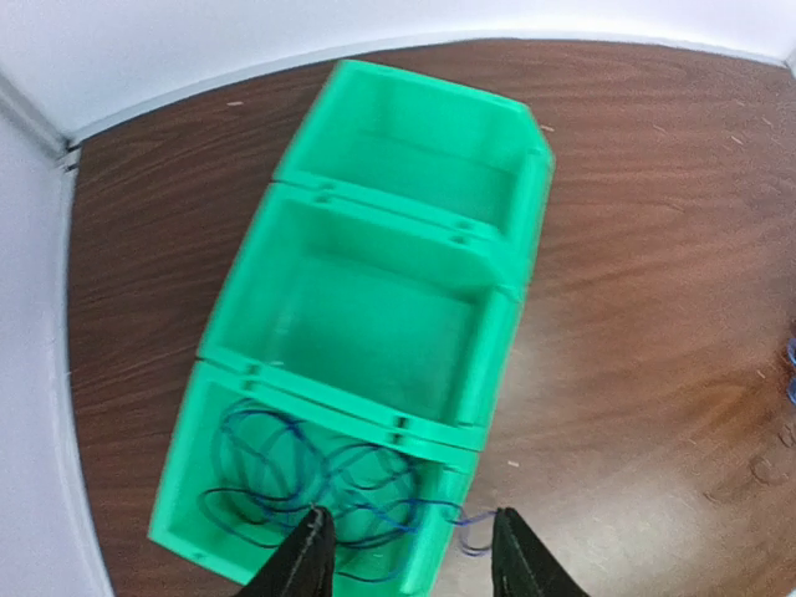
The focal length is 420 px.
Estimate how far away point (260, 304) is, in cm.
27.0
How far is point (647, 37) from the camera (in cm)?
41.9
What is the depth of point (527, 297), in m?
0.324
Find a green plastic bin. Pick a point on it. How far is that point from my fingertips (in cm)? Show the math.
Where the fingertips would meet: pixel (413, 527), depth ≈ 9.3 cm
Green plastic bin: pixel (374, 314), depth ≈ 31.5 cm
Ahead = object depth − fingertip depth = 31.5 − 9.3 = 22.2 cm
Right of the fingertips ≈ -2.6 cm
Down from the fingertips ≈ -5.1 cm
Total distance = √(ahead² + right² + down²) = √(22.2² + (-2.6)² + (-5.1)²) = 22.9 cm
